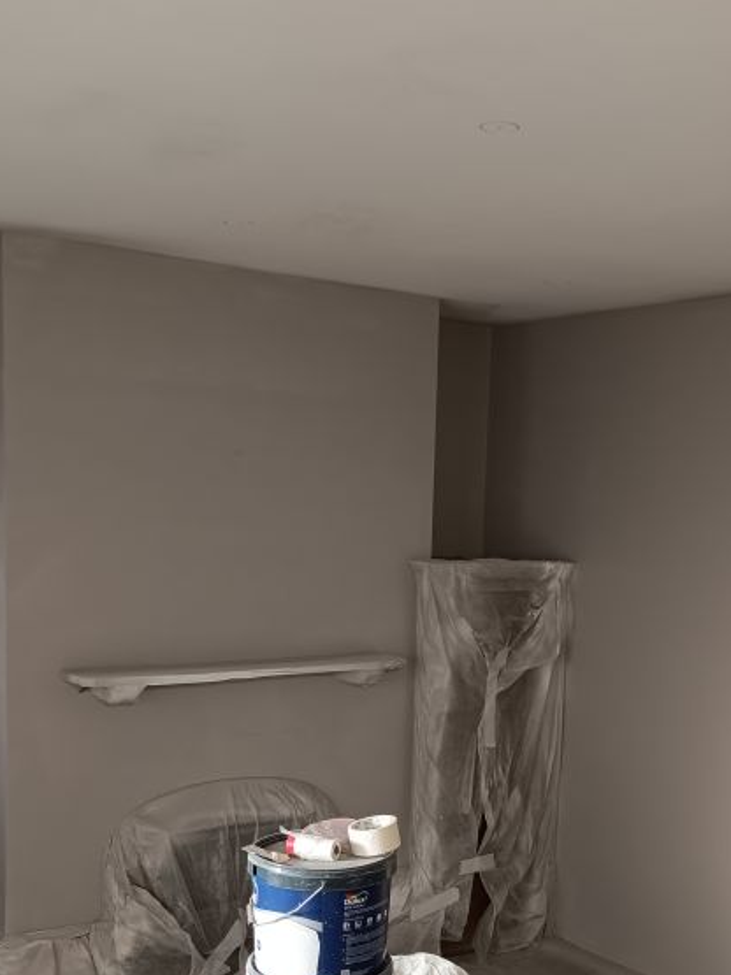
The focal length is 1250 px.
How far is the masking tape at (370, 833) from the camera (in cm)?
250.3
